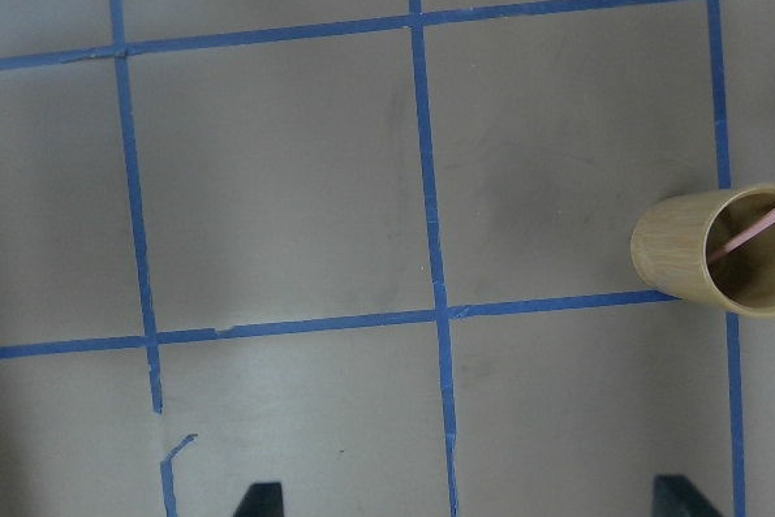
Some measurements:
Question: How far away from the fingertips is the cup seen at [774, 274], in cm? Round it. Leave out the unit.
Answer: 34

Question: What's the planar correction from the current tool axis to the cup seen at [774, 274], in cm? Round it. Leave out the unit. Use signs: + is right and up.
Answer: [23, 3]

